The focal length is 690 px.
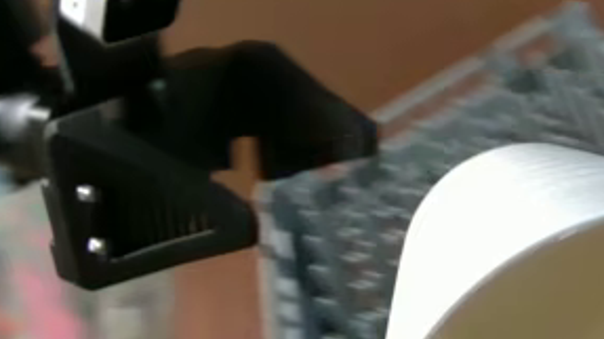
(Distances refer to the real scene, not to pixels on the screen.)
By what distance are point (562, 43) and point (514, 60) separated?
0.206ft

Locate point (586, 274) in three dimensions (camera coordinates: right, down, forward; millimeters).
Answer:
(66, 24, 152)

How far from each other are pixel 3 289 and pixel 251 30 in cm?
56.1

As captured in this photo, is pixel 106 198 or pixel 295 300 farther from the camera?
pixel 295 300

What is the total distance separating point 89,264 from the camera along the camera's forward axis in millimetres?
257

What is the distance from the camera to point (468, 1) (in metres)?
0.980

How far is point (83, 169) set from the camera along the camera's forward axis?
0.806 ft

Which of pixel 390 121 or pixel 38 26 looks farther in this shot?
pixel 390 121

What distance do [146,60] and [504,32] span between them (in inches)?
32.29

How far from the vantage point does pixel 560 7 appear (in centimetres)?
99.9

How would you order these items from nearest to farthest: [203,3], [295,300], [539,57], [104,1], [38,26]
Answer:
[104,1], [38,26], [295,300], [539,57], [203,3]

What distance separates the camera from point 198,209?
0.769ft

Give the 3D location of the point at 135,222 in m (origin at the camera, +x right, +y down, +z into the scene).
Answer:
(-0.058, 0.019, 0.249)

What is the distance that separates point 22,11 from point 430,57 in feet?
2.500

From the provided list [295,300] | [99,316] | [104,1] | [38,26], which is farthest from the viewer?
[99,316]

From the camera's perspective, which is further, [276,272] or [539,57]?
[539,57]

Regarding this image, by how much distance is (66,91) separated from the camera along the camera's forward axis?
29.6 cm

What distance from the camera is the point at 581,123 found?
0.747 meters

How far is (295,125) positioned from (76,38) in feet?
0.319

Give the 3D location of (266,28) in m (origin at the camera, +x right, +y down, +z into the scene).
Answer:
(-0.047, -0.196, 0.964)

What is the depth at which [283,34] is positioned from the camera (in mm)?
971

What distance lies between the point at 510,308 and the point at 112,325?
1085mm

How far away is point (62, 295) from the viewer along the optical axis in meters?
1.123
